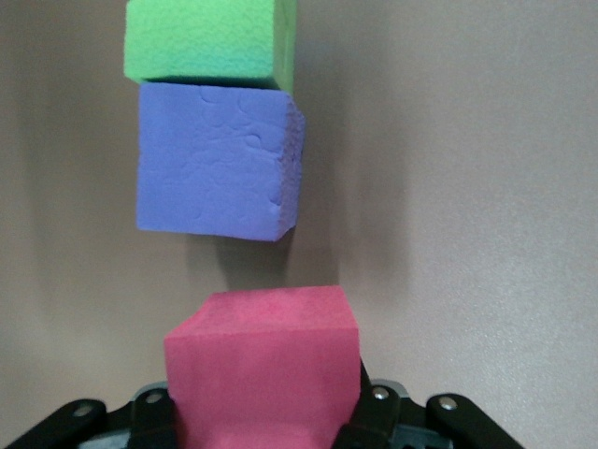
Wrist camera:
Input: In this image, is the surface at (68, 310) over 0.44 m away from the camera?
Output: No
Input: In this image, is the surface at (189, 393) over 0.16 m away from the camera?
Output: No
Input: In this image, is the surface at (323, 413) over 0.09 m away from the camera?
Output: Yes
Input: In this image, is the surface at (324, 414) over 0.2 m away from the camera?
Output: No
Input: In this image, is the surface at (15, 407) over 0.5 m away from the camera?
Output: No
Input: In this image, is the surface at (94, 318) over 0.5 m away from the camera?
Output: No
